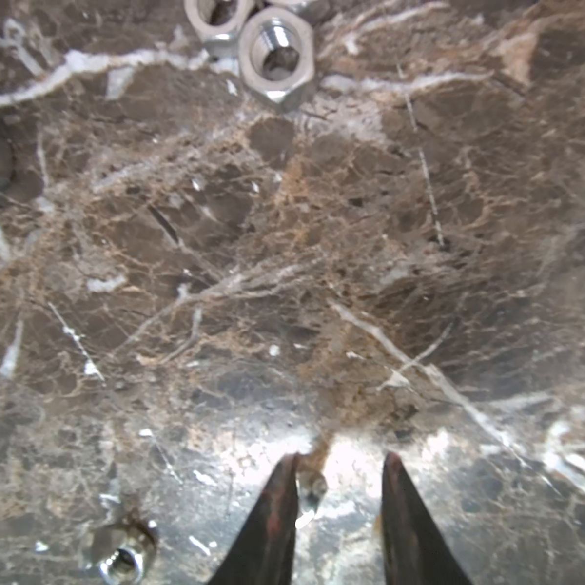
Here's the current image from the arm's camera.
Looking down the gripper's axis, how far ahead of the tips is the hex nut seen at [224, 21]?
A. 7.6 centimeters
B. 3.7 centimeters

A

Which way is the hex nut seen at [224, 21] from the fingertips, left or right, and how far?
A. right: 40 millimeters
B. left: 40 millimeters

B

